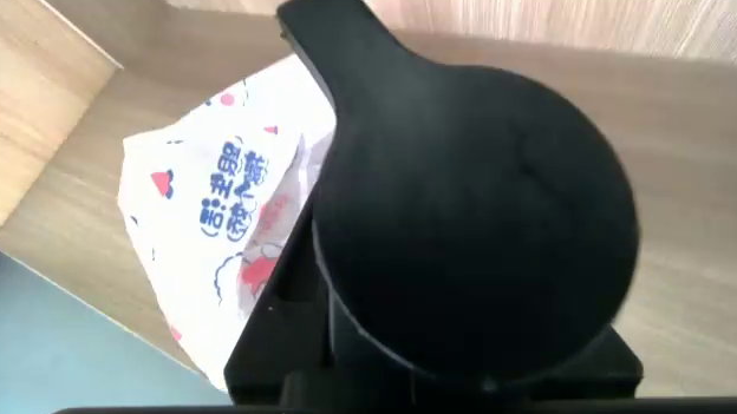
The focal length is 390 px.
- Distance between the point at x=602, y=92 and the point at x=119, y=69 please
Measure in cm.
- Looks like 73.5 centimeters.
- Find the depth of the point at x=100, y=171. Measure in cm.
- Somewhere near 59.6 centimeters.
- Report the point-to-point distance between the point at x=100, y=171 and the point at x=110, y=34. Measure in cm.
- roughly 22.8 centimeters
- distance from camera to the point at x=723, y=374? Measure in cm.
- Looks like 28.8 centimeters.
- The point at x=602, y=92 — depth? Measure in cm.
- That's 41.2 centimeters.
